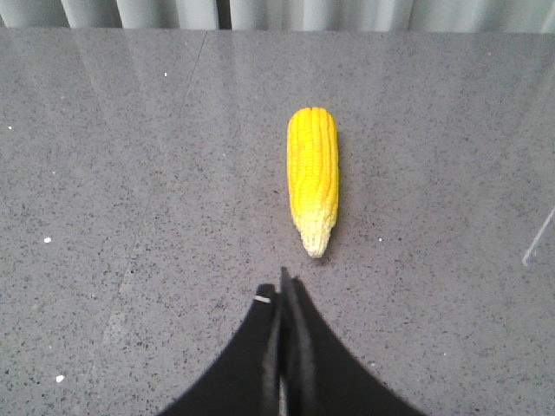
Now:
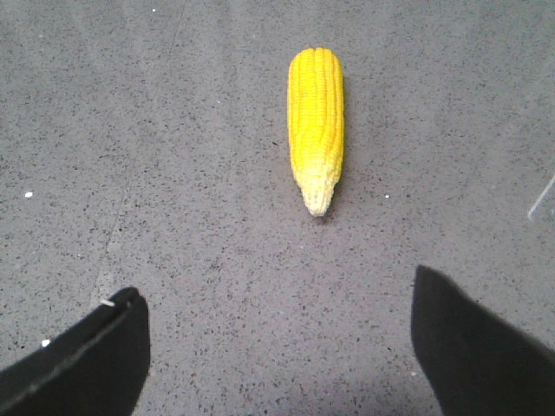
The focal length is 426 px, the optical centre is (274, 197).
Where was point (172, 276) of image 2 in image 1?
[179, 315]
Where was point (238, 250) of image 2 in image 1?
[241, 290]
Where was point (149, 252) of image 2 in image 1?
[158, 293]
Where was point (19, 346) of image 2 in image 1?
[35, 381]
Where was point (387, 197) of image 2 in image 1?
[380, 240]
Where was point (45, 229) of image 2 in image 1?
[62, 271]
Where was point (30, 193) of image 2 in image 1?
[49, 239]
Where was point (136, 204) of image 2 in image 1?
[147, 248]
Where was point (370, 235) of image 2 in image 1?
[365, 275]
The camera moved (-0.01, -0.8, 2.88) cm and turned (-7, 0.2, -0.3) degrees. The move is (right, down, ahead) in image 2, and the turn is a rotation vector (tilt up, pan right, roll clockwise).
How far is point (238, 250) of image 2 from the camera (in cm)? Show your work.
Match in image 1: (241, 290)
Lens distortion: small
Corrected for the turn = (241, 290) rotated by (7, -0.2, 0.3) degrees = (240, 236)
Parallax in y = 236 − 250 = -14 px
Pixels from centre = 236 − 197 = 39 px
Depth = (focal length × move down − pixels from centre × move ahead) ÷ parallax = (426 × (-0.8) − 39 × 2.88) ÷ (-14) = (-340.8 − 112.32) ÷ (-14) = -453.12 ÷ (-14) = 32.4 cm
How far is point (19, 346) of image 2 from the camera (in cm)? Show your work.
Match in image 1: (35, 381)
Lens distortion: small
Corrected for the turn = (35, 381) rotated by (7, -0.2, 0.3) degrees = (43, 321)
Parallax in y = 321 − 346 = -25 px
Pixels from centre = 321 − 197 = 124 px
Depth = (focal length × move down − pixels from centre × move ahead) ÷ parallax = (426 × (-0.8) − 124 × 2.88) ÷ (-25) = (-340.8 − 357.12) ÷ (-25) = -697.92 ÷ (-25) = 27.9 cm
